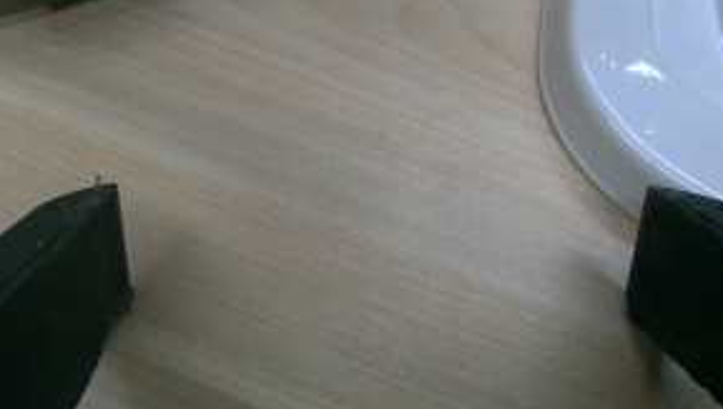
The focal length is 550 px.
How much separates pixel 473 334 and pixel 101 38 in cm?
10.2

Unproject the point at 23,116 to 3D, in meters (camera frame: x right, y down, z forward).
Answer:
(-0.072, -0.019, 0.110)

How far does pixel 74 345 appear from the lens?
67mm

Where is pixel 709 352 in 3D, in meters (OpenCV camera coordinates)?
(0.046, 0.019, 0.076)

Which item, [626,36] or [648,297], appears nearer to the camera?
[648,297]

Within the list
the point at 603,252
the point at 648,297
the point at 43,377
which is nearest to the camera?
the point at 43,377

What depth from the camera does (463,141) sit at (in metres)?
0.11

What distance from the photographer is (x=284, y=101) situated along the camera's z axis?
0.377ft

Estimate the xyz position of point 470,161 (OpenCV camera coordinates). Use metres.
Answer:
(0.022, -0.009, 0.111)

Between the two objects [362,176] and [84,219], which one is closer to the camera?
[84,219]

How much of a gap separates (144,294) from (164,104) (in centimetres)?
4.1

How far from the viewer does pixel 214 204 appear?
0.10 meters

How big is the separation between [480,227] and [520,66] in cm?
4.1

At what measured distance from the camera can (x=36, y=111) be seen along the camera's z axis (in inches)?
4.36

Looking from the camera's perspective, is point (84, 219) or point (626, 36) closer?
point (84, 219)

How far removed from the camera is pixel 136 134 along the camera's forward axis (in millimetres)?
110

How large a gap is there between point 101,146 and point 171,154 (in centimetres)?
1.5

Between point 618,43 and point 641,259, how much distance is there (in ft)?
0.16

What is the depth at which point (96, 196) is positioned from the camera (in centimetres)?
7.3

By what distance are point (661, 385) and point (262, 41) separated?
10.2cm

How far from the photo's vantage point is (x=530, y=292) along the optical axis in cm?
10.1

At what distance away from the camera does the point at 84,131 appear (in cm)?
11.0

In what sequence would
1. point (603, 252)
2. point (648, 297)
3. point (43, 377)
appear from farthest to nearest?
point (603, 252) → point (648, 297) → point (43, 377)
